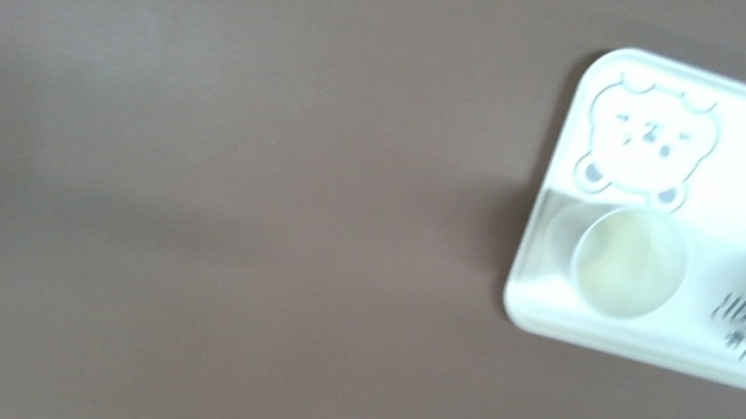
Would you say the cup at (623, 255) is wider than 4.6 centimetres? (Y/N)
Answer:
Y.
